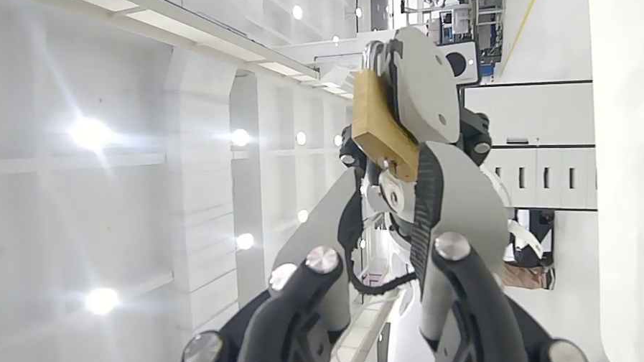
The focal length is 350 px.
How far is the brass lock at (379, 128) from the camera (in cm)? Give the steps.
Real size ≈ 2.3 cm
Endpoints: (356, 142), (395, 120)
Apparent size = √((395 − 356)² + (142 − 120)²) = 45 px
Distance = focal length × real size ÷ apparent size = 350 × 2.3 ÷ 45 = 17.9 cm
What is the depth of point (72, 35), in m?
3.077
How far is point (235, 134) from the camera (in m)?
4.952
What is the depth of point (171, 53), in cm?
396.1
